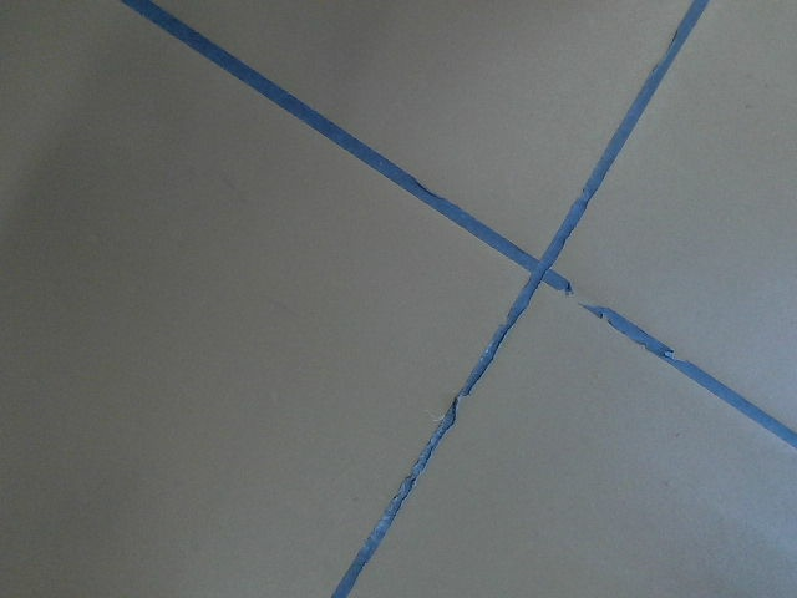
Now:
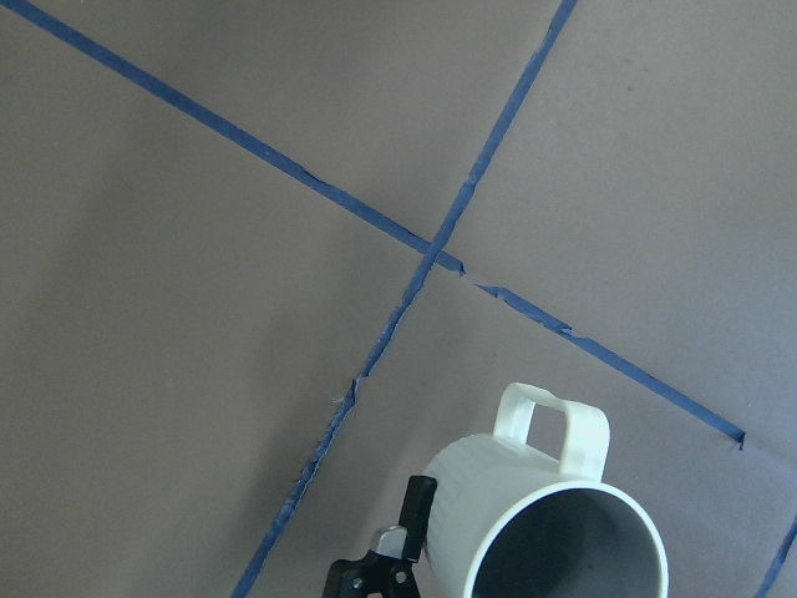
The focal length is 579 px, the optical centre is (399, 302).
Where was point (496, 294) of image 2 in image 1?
[601, 315]
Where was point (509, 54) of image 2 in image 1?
[631, 65]
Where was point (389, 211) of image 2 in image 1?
[499, 226]
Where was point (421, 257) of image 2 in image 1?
[528, 275]
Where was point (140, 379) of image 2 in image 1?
[244, 391]
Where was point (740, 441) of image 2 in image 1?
out of view
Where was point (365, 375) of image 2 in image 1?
[466, 394]
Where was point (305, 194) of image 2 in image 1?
[416, 208]
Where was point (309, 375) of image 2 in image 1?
[410, 392]
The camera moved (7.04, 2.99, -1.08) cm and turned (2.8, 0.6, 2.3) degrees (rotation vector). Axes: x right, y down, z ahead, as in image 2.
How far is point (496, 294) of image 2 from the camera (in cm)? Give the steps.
In image 1: (601, 315)
Lens distortion: small
Corrected for the turn = (601, 315) rotated by (-2.8, -0.6, -2.3) degrees = (596, 335)
Disparity in x = 596 - 496 = 100 px
Pixels from centre = 596 - 399 = 197 px
Depth = (focal length · move right - pixels from centre · move ahead) / disparity = (579 · 7.04 - 197 · (-1.08)) / 100 = (4076.16 - (-212.76)) / 100 = 4288.92 / 100 = 42.9 cm
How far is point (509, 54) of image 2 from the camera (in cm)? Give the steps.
In image 1: (631, 65)
Lens distortion: small
Corrected for the turn = (631, 65) rotated by (-2.8, -0.6, -2.3) degrees = (611, 90)
Disparity in x = 611 - 509 = 102 px
Pixels from centre = 611 - 399 = 212 px
Depth = (focal length · move right - pixels from centre · move ahead) / disparity = (579 · 7.04 - 212 · (-1.08)) / 102 = (4076.16 - (-228.96)) / 102 = 4305.12 / 102 = 42.2 cm
